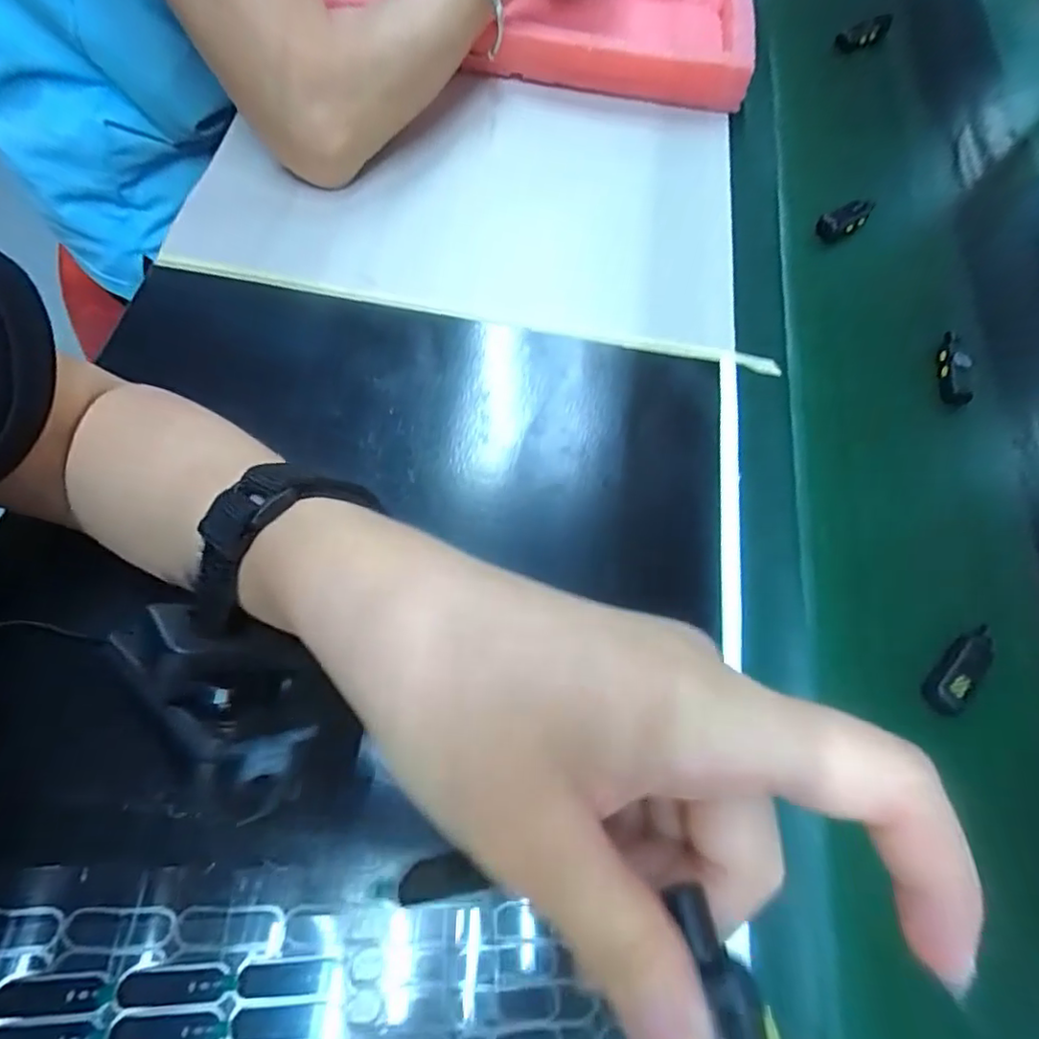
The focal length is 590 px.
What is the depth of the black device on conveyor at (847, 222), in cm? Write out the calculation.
Edges: (815, 233), (873, 207)
Real span ≈ 4.9 cm
Span in the image = sqrt((873 - 815)^2 + (233 - 207)^2) = 64 px
Distance from the camera = focal length * real span / span in the image = 590 * 4.9 / 64 = 45.2 cm
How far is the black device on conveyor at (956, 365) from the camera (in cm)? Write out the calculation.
Edges: (952, 332), (954, 408)
Real span ≈ 5.1 cm
Span in the image = sqrt((954 - 952)^2 + (408 - 332)^2) = 76 px
Distance from the camera = focal length * real span / span in the image = 590 * 5.1 / 76 = 39.6 cm
